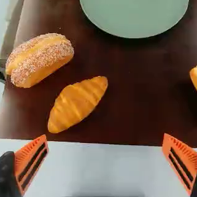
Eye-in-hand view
Input: What is the maximum extent of the croissant at (78,105)? Give it in centimeters.
Output: 13.7 centimetres.
Input: Is it the table at (133,91) or the croissant at (78,105) that's closer to the camera?
Output: The croissant.
Input: Can I get the width of the croissant at (78,105)? Give it in centimeters.
Output: 6.5 centimetres.
Input: Estimate the distance between the camera and the sugared roll at (40,60). Give it in centimeters.
Output: 26.2 centimetres.
Input: The sugared roll at (40,60) to the croissant at (78,105), how far? Give it in centimeters.
Output: 10.6 centimetres.
